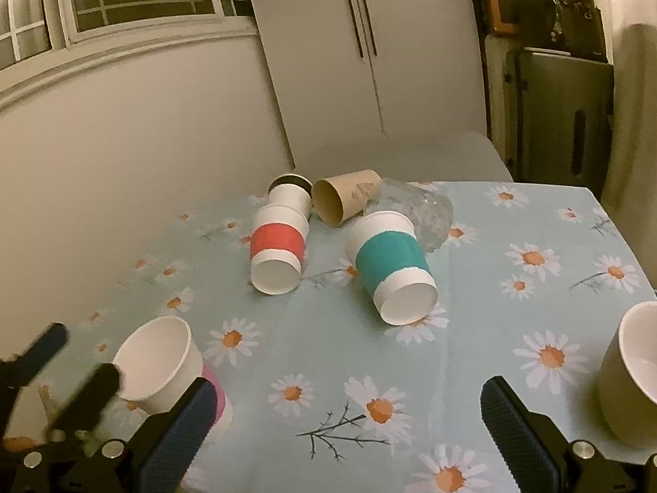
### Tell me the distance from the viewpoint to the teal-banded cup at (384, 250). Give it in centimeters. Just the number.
28.3

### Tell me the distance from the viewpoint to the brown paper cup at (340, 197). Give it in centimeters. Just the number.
40.8

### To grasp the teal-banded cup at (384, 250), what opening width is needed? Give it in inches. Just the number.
2.4

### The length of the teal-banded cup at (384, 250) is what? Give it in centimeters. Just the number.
10.8

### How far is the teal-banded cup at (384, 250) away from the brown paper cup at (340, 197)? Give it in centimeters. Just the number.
15.7

